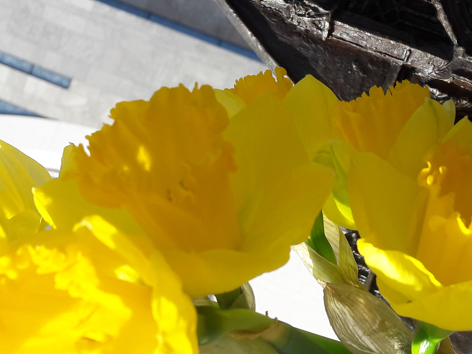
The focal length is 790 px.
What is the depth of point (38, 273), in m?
0.165
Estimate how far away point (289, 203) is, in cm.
19.7
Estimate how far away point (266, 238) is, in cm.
19.6
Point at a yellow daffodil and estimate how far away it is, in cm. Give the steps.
Pixel: (198, 183)
Endpoints: (44, 185), (326, 196)
Size in pixels = √((326 - 44)² + (196 - 185)²) = 282 px
True size ≈ 6.8 cm
Distance from the camera = focal length · true size / size in pixels = 790 · 6.8 / 282 = 19.0 cm
